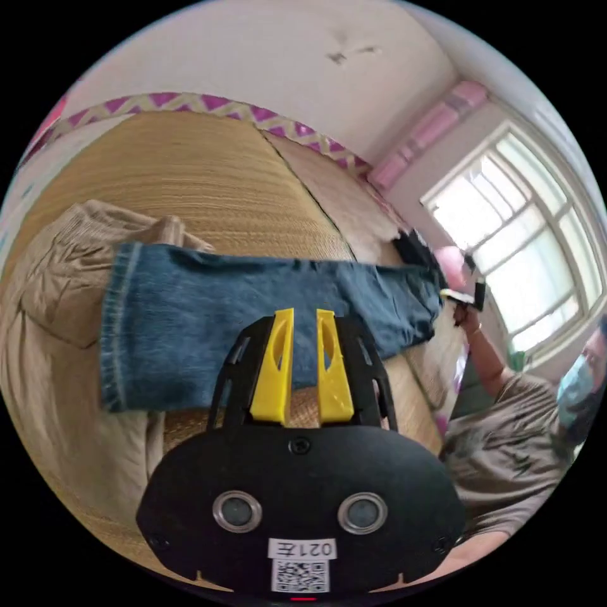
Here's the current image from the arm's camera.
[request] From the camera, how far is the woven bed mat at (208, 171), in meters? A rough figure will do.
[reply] 0.45
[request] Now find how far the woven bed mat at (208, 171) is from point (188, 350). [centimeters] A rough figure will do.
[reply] 61
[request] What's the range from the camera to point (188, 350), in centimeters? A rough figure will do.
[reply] 19
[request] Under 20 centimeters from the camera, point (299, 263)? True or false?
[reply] false
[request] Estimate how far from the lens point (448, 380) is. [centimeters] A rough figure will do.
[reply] 66
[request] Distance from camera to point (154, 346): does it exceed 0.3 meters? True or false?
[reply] false
